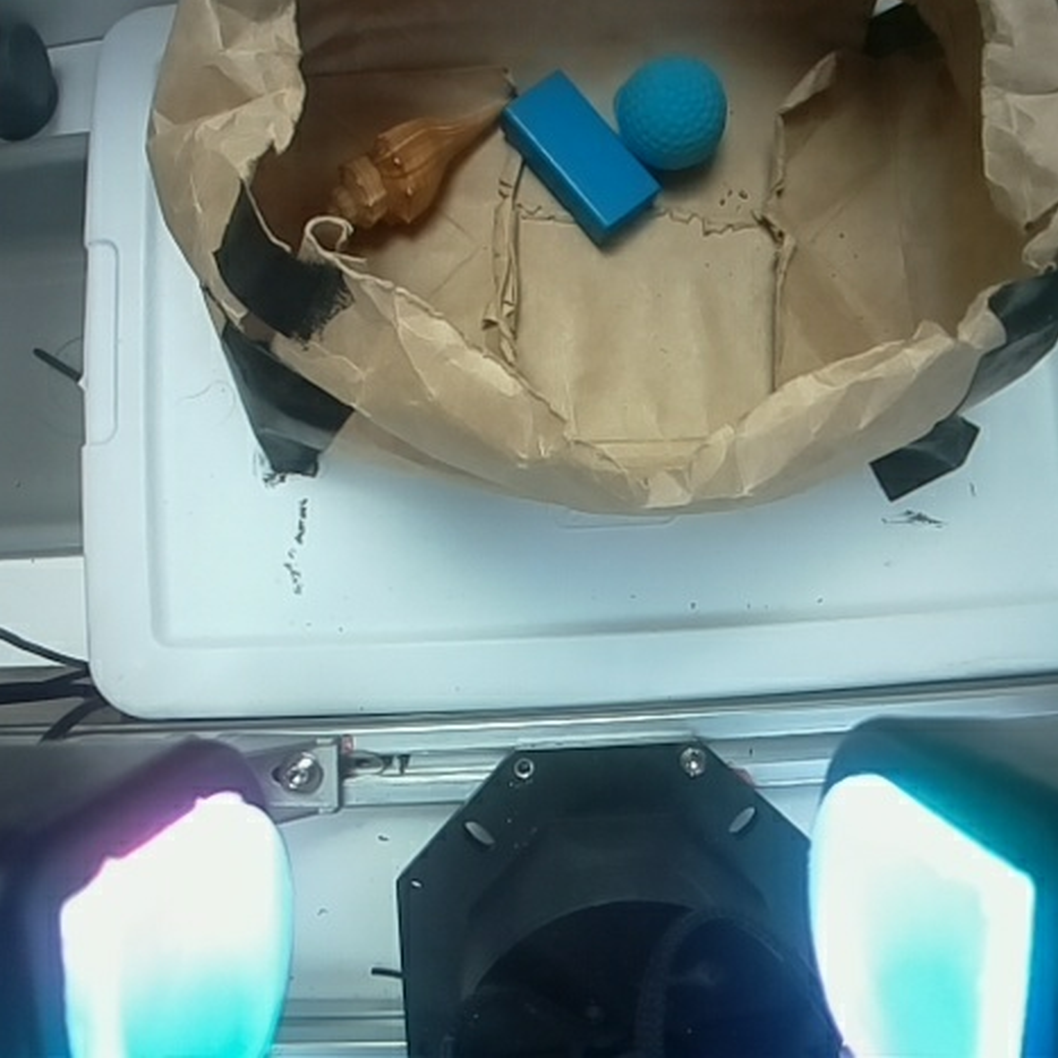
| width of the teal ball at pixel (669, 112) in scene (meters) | 0.040 |
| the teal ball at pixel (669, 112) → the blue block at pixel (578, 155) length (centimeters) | 3.6 |
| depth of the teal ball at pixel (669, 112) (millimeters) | 257 |
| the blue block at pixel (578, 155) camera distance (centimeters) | 27.4 |
